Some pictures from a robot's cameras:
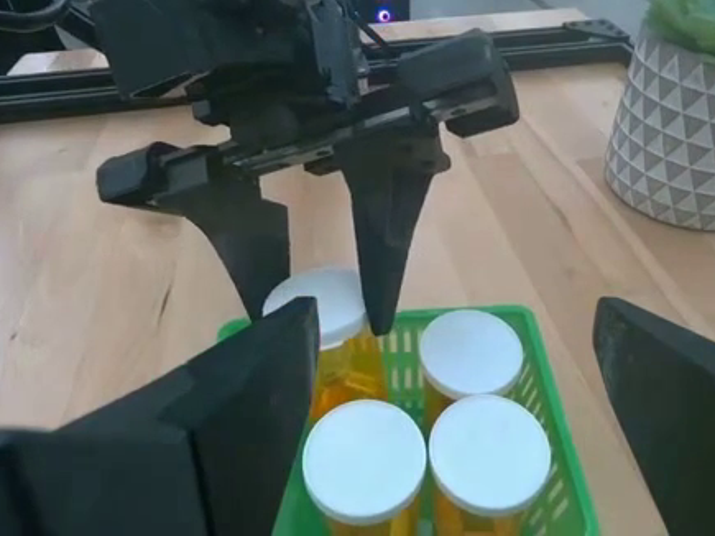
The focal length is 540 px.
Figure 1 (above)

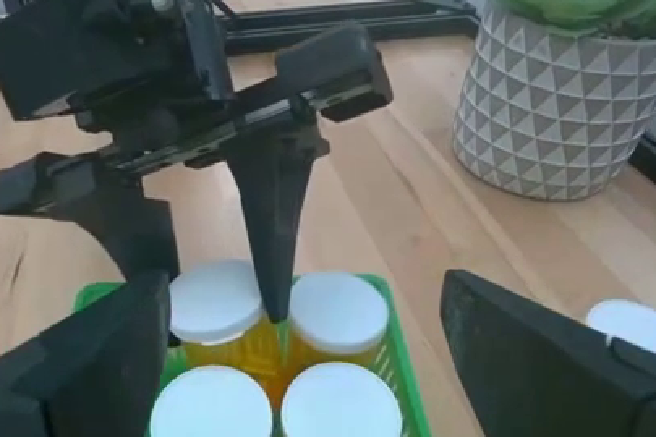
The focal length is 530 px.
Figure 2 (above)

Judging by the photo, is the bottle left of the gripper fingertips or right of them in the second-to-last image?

right

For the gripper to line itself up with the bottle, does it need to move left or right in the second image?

left

